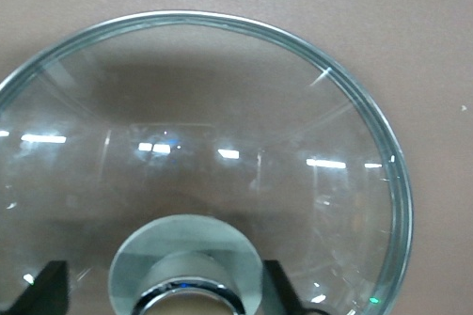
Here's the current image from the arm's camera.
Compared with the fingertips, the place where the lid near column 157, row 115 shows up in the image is higher.
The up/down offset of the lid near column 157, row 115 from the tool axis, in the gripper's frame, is 7.0 cm up.
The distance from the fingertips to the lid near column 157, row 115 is 7.3 cm.
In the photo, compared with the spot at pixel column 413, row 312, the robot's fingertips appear higher.
